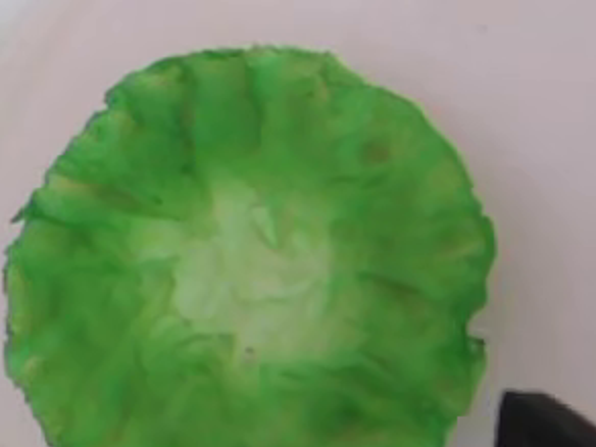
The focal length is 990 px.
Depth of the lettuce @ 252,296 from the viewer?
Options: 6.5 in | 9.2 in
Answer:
9.2 in
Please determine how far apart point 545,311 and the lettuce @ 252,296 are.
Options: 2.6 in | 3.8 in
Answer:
2.6 in
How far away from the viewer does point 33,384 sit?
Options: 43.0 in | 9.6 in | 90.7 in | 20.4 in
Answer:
9.6 in
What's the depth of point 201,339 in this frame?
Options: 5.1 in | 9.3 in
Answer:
9.3 in
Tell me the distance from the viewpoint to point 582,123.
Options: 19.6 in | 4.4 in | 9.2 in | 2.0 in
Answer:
9.2 in
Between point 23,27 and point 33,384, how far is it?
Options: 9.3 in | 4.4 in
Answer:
4.4 in
